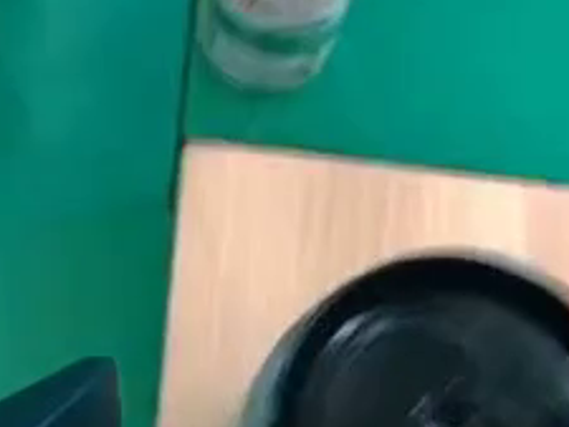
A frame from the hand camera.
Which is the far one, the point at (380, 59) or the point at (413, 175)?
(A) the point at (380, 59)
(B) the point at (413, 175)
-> (A)
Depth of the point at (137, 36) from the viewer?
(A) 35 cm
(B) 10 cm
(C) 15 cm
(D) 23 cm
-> (A)
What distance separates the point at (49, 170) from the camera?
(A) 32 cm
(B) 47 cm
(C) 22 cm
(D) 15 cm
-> (A)
